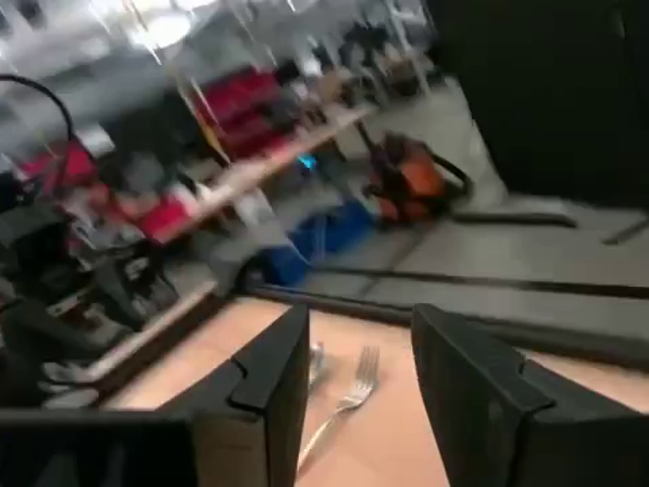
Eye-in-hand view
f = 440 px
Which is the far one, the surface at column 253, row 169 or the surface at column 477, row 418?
surface at column 253, row 169
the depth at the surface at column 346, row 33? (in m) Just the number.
5.52
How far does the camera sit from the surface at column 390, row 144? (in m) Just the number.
2.67
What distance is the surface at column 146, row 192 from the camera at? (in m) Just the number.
4.09
